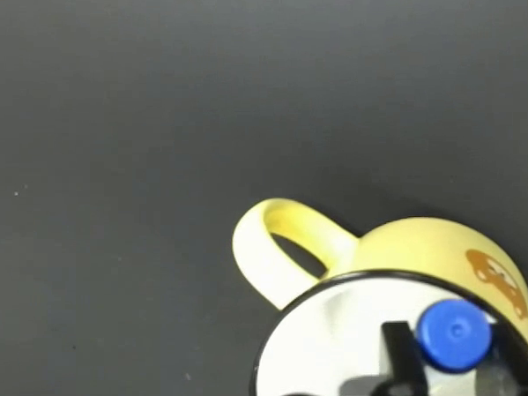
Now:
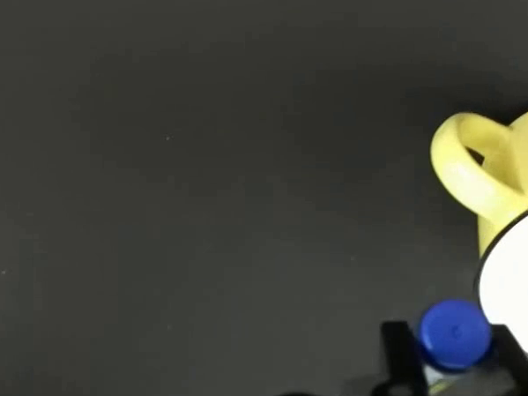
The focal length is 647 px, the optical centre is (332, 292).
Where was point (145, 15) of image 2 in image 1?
[19, 62]
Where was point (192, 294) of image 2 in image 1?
[17, 383]
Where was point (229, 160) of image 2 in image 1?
[77, 233]
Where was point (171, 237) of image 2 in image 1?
[5, 309]
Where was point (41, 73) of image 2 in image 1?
out of view
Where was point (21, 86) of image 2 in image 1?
out of view
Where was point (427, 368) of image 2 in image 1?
on the gripper
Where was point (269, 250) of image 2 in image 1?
[103, 348]
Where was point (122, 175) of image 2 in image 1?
out of view
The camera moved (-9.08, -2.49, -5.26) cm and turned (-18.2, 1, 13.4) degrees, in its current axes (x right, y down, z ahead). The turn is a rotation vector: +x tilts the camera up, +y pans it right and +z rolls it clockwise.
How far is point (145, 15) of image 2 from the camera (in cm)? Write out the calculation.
Match in image 1: (19, 62)
Lens distortion: small
Corrected for the turn = (19, 62) rotated by (18.2, -1, -13.4) degrees = (-129, -107)
Disparity in x = -129 - 145 = -274 px
Pixels from centre = -129 - 332 = -461 px
Depth = (focal length × move right - pixels from centre × move ahead) / disparity = (647 × (-9.08) - (-461) × (-5.26)) / (-274) = (-5874.76 - 2424.86) / (-274) = -8299.62 / (-274) = 30.3 cm
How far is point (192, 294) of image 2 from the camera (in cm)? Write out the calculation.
Match in image 1: (17, 383)
Lens distortion: small
Corrected for the turn = (17, 383) rotated by (18.2, -1, -13.4) degrees = (12, 250)
Disparity in x = 12 - 192 = -180 px
Pixels from centre = 12 - 332 = -320 px
Depth = (focal length × move right - pixels from centre × move ahead) / disparity = (647 × (-9.08) - (-320) × (-5.26)) / (-180) = (-5874.76 - 1683.2) / (-180) = -7557.96 / (-180) = 42.0 cm
